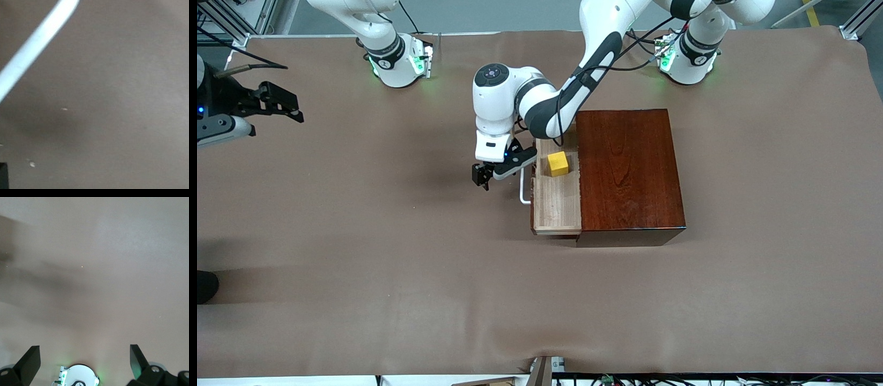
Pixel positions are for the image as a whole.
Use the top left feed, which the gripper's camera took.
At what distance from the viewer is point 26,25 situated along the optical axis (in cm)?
28.1

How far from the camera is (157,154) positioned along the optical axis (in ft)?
1.004

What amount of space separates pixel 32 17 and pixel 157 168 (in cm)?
18.1

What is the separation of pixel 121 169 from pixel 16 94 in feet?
0.384

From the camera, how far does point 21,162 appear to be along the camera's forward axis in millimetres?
290

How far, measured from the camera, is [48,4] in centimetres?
28.1

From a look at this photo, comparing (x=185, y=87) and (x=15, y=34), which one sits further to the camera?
(x=185, y=87)

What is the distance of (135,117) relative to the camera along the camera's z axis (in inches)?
11.82

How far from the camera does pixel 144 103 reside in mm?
300

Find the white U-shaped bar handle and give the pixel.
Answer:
(21, 66)

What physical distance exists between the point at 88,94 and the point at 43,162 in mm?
71

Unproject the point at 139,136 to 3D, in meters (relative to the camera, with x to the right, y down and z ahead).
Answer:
(0.042, 0.038, 0.302)

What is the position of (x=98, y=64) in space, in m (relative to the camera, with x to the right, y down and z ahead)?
(0.004, -0.028, 0.292)

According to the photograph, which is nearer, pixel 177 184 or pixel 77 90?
pixel 77 90

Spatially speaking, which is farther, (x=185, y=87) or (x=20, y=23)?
(x=185, y=87)

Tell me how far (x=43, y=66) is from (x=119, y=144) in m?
0.100

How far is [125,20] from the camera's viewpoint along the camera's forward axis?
29.1cm

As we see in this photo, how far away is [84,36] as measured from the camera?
0.944ft
